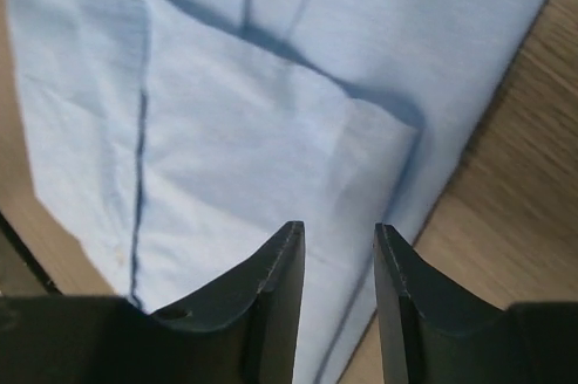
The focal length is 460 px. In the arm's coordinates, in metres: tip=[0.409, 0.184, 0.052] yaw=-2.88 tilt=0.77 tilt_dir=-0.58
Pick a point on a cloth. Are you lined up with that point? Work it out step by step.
Cloth: at (240, 66)
Going straight down, the gripper lands at: (372, 209)
Error right in the image ≈ -0.053 m
Error up in the image ≈ 0.049 m
Image right, in the arm's axes = (cos(yaw), sin(yaw)) = (cos(-2.88), sin(-2.88)) = (-0.966, -0.259)
Image up, in the arm's axes = (-sin(yaw), cos(yaw)) = (0.259, -0.966)
Move = error right × image right + error up × image up = -0.053 × (-0.966, -0.259) + 0.049 × (0.259, -0.966) = (0.064, -0.034) m
Target = tip + move = (0.409, 0.184) + (0.064, -0.034) = (0.473, 0.150) m
Distance to move = √(0.064² + (-0.034)²) = 0.072 m
Lined up (within 0.02 m)? 0.072 ≥ 0.02, so no
